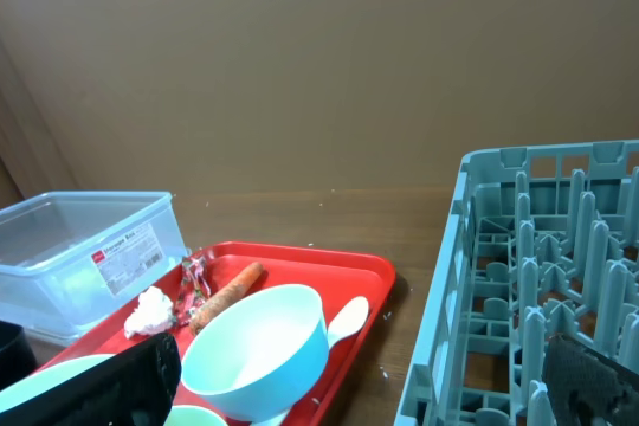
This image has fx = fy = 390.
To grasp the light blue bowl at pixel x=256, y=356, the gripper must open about 107 millimeters.
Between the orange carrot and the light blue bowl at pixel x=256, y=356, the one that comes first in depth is the light blue bowl.
